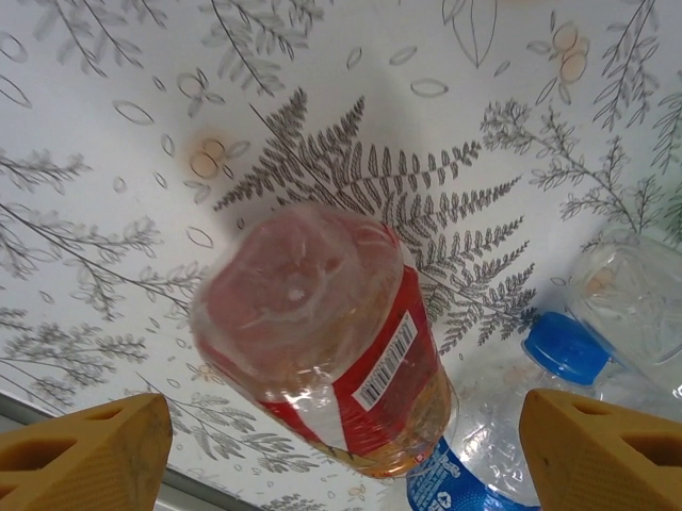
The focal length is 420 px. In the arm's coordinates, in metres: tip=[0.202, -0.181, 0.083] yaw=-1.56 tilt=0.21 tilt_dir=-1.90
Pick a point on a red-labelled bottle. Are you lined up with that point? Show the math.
Red-labelled bottle: pixel (331, 341)
Spot straight below the gripper: (342, 404)
Offset right in the image ≈ -0.001 m
Offset up in the image ≈ 0.013 m
Image right, in the arm's axes = (cos(yaw), sin(yaw)) = (cos(-1.56), sin(-1.56)) = (0.011, -1.000)
Image up, in the arm's axes = (-sin(yaw), cos(yaw)) = (1.000, 0.011)
Move = offset right * image right + offset up * image up = -0.001 * (0.011, -1.000) + 0.013 * (1.000, 0.011) = (0.013, 0.001) m
Goal = tip + move = (0.202, -0.181) + (0.013, 0.001) = (0.215, -0.180) m
Distance to move = sqrt(0.013^2 + 0.001^2) = 0.013 m
Lined up (within 0.02 m)? 0.013 < 0.02, so yes
